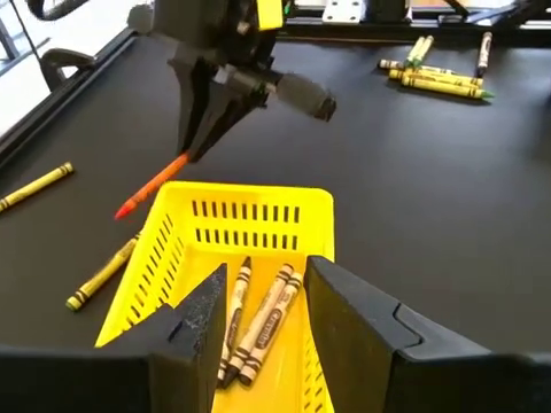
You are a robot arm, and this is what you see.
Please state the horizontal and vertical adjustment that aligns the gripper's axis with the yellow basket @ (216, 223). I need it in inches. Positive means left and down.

0.6, 1.7

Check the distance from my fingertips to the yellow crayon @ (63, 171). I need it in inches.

12.0

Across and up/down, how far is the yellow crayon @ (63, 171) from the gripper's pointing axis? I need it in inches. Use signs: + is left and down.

6.5, 1.3

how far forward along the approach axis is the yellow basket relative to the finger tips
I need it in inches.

5.9

